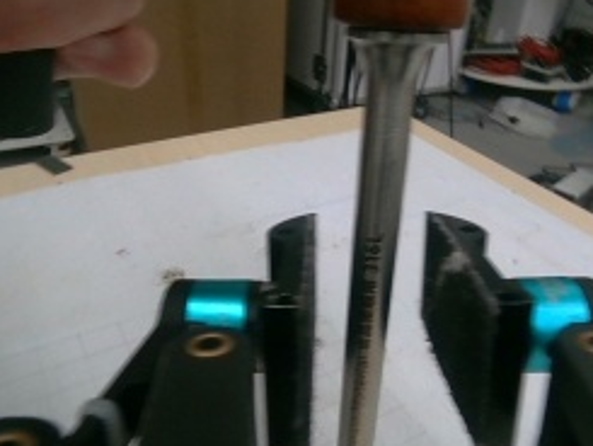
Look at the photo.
[request] Depth estimate for the spot at pixel <216, 30>, please. Give it in m. Digits only.
[reply] 1.81
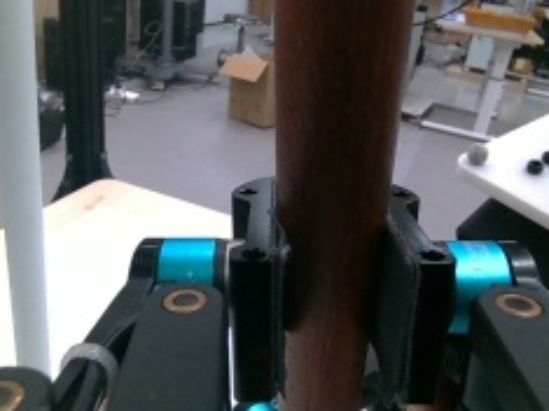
[request] Depth estimate for the spot at pixel <57, 64>, please. Give it in m. Digits only.
[reply] 2.80
